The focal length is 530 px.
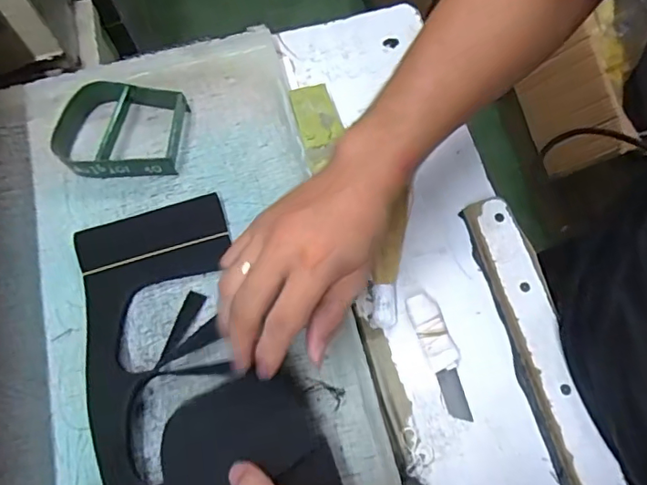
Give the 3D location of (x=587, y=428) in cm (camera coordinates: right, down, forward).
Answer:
(20.2, 14.3, 40.3)

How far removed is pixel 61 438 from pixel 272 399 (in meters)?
0.169

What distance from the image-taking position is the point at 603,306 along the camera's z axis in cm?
33.7

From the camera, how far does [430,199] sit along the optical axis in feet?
1.610

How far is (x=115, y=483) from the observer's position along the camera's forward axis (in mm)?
367

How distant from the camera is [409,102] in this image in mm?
380

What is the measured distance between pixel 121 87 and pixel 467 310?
14.16 inches

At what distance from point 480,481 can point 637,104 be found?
0.990m

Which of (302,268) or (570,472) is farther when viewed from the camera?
(570,472)

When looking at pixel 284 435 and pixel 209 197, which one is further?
pixel 209 197

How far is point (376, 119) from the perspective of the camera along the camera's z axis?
383 millimetres

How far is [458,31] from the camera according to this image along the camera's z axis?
369mm

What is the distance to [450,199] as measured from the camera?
491mm

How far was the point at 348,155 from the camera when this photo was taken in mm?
372

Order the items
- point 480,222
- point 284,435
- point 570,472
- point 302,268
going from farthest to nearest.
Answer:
1. point 480,222
2. point 570,472
3. point 284,435
4. point 302,268

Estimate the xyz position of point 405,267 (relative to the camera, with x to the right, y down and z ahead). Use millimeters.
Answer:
(73, 22, 470)

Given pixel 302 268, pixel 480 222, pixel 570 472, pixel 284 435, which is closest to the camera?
pixel 302 268

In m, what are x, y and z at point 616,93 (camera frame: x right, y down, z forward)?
(0.637, -0.324, 1.145)

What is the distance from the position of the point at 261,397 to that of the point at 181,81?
31.0 centimetres

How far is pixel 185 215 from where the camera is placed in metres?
0.443

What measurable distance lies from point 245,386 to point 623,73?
1.116 meters

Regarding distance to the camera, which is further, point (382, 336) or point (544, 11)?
point (382, 336)

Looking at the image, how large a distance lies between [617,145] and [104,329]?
0.866 metres
